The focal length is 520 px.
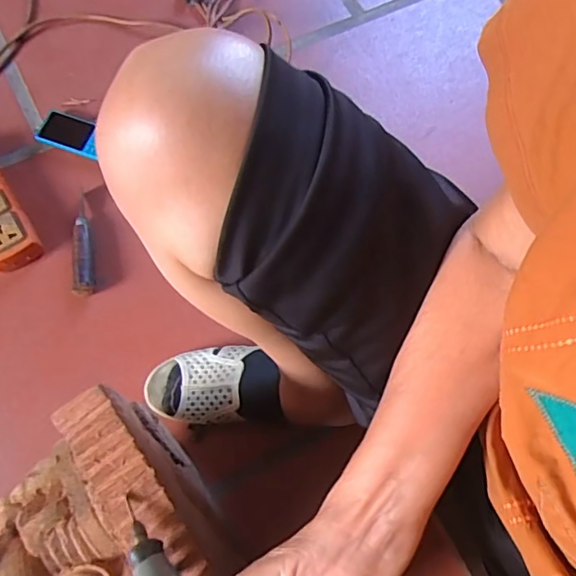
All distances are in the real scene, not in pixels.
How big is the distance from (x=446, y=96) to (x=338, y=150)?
593mm

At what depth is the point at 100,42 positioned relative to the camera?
31.11 inches

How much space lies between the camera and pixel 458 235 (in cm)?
33.6

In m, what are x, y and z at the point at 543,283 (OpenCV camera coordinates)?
(0.122, -0.002, 0.247)

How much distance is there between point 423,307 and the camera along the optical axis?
328mm

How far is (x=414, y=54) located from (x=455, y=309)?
24.39 inches

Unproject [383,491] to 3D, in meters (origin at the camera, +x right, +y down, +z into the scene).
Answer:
(0.056, 0.119, 0.304)

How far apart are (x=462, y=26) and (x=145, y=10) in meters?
0.507

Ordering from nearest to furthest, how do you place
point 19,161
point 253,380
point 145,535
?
point 145,535
point 253,380
point 19,161

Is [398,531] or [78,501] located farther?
[78,501]

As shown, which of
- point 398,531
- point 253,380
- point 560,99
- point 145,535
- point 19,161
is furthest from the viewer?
point 19,161

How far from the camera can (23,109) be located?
749mm

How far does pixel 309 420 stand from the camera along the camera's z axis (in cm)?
56.7

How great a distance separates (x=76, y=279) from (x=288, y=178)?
1.529 ft

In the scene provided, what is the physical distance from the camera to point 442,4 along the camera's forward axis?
0.838m

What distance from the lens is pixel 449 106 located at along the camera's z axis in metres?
0.774

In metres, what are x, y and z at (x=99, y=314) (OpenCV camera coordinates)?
(-0.239, 0.033, 0.659)

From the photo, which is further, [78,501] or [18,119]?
[18,119]

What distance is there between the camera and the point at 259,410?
57.4 centimetres

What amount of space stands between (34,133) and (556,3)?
699mm

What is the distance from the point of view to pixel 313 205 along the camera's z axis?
0.834 ft

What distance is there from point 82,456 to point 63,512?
0.046 metres

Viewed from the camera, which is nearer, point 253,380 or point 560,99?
point 560,99
